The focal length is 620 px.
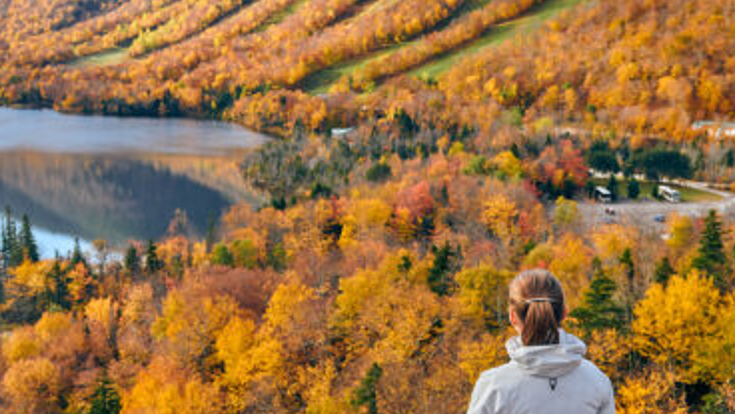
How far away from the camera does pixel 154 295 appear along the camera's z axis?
2477 inches

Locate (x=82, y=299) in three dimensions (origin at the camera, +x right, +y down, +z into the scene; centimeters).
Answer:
(-3401, 1102, 7068)

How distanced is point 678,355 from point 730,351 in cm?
230

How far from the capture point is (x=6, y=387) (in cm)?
4677

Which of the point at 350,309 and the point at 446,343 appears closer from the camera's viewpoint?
the point at 446,343

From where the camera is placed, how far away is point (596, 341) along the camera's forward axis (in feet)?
99.3

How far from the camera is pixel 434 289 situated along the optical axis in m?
44.2

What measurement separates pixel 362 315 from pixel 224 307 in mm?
11943

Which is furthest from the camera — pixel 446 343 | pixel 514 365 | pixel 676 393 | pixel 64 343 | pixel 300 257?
pixel 300 257

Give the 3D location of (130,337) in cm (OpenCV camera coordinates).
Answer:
(-2105, 1155, 5290)

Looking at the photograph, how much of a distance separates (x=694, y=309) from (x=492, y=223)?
35.2 meters

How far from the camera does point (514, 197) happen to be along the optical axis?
7286cm

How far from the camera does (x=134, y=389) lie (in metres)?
40.8

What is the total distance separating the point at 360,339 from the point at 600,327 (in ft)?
54.0

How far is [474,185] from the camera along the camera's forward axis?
76464 millimetres

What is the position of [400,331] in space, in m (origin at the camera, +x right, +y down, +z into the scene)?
(1.88, 7.63, 38.06)

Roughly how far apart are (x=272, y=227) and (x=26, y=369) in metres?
33.4

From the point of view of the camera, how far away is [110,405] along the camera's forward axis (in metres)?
39.2

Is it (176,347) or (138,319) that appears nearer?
(176,347)

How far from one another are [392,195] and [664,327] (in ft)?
154

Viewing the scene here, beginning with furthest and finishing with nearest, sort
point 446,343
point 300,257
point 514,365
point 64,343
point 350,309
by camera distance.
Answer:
point 300,257
point 64,343
point 350,309
point 446,343
point 514,365

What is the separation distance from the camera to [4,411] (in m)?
44.8

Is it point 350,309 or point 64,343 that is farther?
point 64,343
